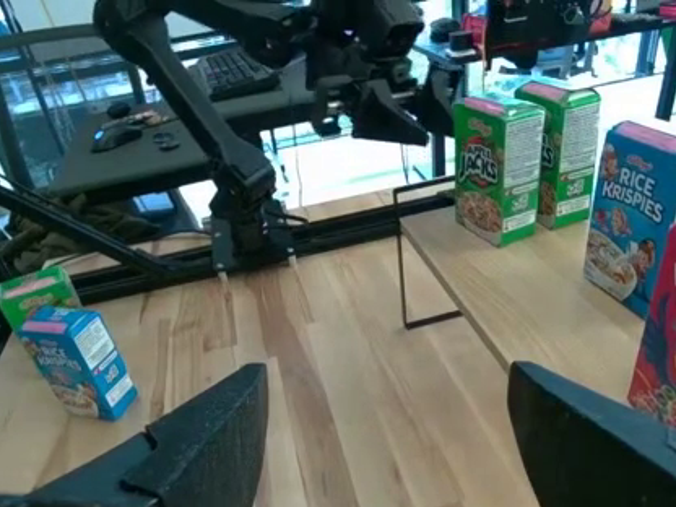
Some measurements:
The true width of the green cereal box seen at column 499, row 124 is 75 mm.
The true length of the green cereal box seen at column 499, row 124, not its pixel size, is 127 mm.
